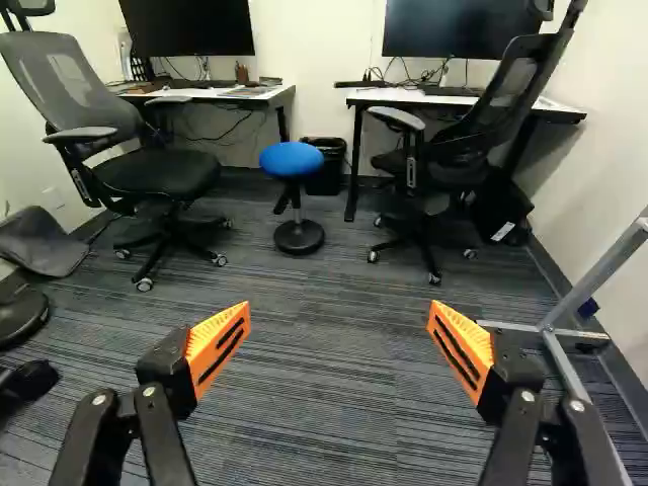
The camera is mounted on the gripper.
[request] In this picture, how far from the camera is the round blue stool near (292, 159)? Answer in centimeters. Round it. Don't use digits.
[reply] one hundred thirteen centimetres
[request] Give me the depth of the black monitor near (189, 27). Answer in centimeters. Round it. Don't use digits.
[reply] one hundred forty-five centimetres
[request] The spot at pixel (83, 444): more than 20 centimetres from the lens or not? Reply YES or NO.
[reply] NO
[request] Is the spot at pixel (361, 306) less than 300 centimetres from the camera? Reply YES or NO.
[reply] YES
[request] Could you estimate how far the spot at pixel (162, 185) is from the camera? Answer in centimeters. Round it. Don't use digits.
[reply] one hundred one centimetres
